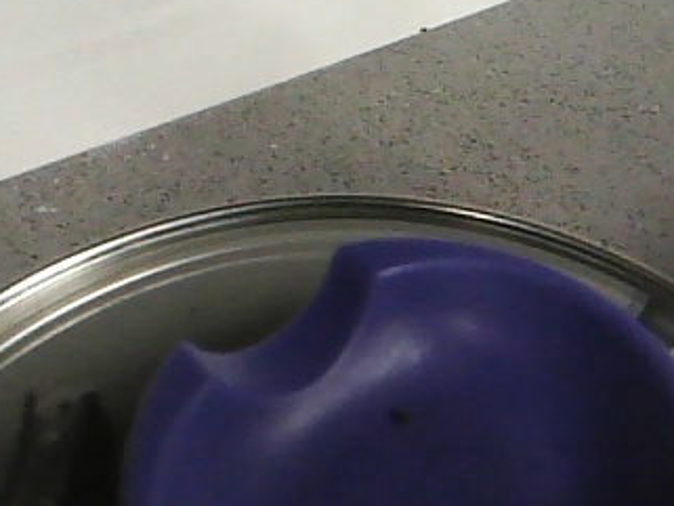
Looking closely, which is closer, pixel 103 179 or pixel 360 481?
pixel 360 481

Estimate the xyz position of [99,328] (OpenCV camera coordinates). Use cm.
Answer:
(-3.9, 1.2, 17.7)

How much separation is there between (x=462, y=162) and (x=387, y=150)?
3.2 centimetres

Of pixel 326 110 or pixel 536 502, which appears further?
pixel 326 110

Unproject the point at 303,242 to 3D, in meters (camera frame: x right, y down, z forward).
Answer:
(-0.006, -0.002, 0.194)

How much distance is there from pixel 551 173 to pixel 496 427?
335mm

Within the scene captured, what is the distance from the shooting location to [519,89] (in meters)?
0.466

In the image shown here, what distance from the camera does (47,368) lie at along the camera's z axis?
172 mm

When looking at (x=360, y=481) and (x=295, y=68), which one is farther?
(x=295, y=68)

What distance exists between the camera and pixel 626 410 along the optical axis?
0.103 metres

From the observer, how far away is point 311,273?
0.189 metres

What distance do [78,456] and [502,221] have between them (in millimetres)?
120

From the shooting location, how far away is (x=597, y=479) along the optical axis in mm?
101

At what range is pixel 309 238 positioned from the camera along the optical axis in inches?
7.63

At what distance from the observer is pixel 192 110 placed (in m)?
0.436

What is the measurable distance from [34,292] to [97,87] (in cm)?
23.5

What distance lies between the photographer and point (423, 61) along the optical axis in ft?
1.560

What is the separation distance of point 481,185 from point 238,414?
32.7cm

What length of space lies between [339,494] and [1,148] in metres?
0.321

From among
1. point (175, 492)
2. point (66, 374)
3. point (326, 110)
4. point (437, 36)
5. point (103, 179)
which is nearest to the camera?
point (175, 492)

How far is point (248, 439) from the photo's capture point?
0.334 feet

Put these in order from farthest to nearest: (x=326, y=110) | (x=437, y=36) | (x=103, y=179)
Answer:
(x=437, y=36) → (x=326, y=110) → (x=103, y=179)

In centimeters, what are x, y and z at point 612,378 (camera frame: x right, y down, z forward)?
(2.8, 1.3, 10.5)
